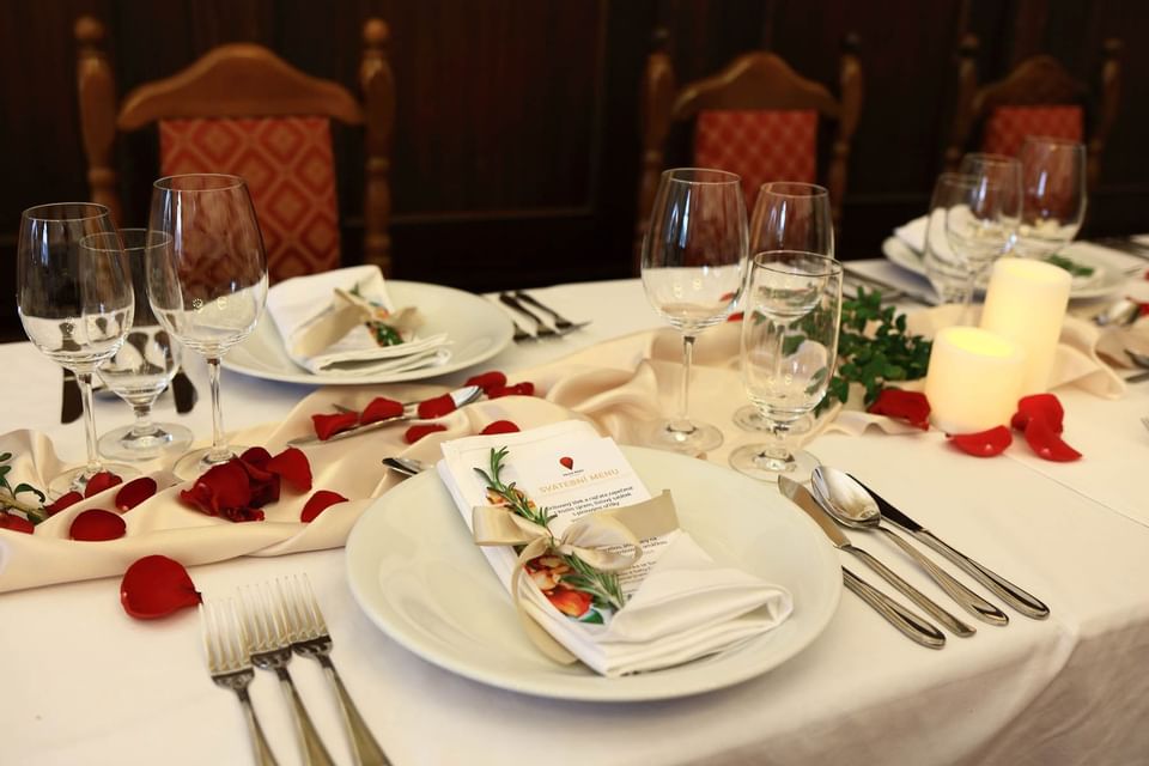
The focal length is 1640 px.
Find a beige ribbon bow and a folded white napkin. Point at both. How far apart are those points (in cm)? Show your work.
Beige ribbon bow: at (572, 543), depth ≈ 101.9 cm
Folded white napkin: at (655, 600), depth ≈ 94.7 cm
Gap in the image plane ≈ 5.4 cm
Depth gap = 101.9 - 94.7 = 7.2 cm
Straight-line distance = sqrt(gap in the image plane^2 + depth gap^2) = sqrt(5.4^2 + 7.2^2) = 9.0 cm
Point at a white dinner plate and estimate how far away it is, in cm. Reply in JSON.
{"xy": [482, 619], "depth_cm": 100.6}
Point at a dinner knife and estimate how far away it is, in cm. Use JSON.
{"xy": [965, 560], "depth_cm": 109.6}
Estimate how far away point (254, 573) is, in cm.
106.8
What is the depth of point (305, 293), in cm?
147.8
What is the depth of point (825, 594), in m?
1.00
